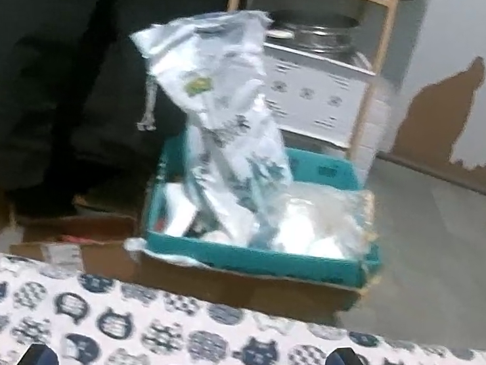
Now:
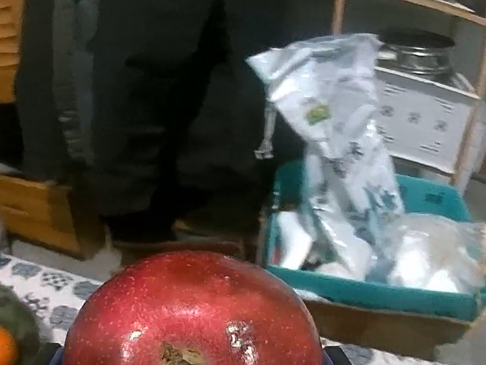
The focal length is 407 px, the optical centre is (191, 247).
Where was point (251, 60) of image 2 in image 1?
[135, 36]
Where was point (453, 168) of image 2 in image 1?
[348, 143]
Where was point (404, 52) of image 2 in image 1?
[303, 31]
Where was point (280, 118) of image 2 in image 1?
[160, 90]
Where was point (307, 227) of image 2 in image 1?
[191, 196]
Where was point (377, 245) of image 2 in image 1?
[260, 213]
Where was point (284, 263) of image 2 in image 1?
[167, 230]
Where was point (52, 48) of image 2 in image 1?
out of view
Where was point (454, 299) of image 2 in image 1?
[339, 265]
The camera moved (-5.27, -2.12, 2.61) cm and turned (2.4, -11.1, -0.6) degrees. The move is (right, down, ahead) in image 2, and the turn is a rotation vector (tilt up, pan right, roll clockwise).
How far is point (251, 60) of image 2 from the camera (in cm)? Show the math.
In image 1: (135, 36)
Lens distortion: too large to triangulate
Depth ~ 47.3 cm
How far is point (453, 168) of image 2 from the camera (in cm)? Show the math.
In image 1: (348, 143)
Lens distortion: too large to triangulate
Depth ~ 65.1 cm
